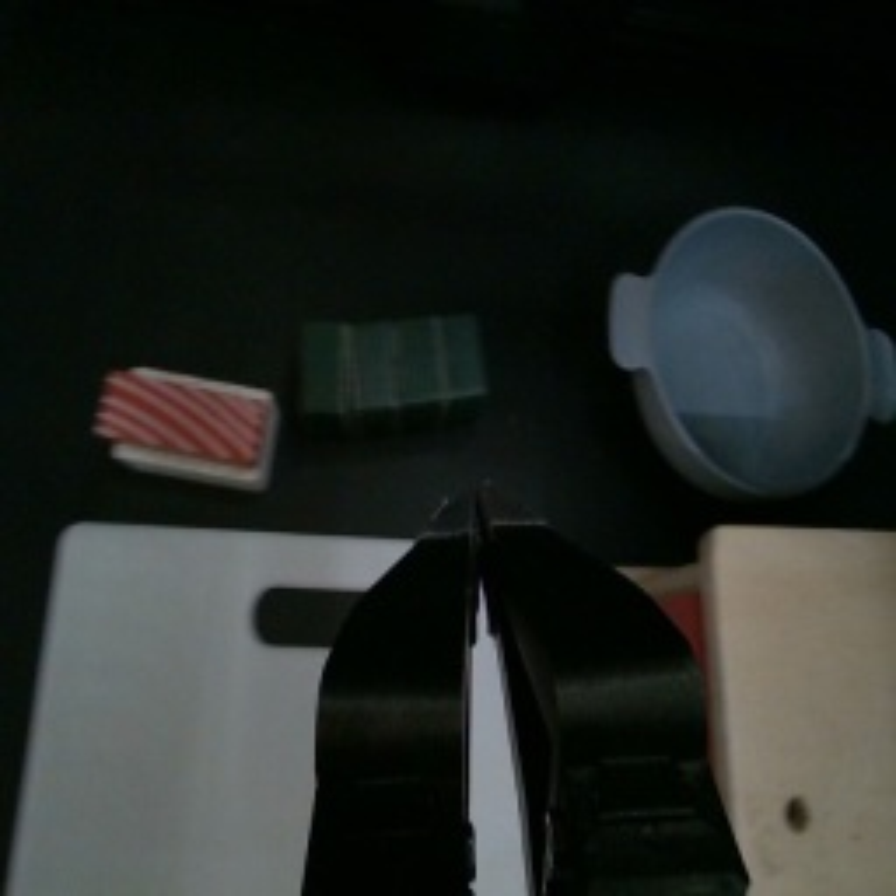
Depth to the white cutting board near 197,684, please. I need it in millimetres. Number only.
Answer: 276
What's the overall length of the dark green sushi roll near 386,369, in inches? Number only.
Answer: 3.8
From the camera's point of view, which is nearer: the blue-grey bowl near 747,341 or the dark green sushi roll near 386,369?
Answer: dark green sushi roll
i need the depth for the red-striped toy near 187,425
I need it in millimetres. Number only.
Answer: 281
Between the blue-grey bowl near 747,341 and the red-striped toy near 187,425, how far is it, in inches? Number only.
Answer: 13.0
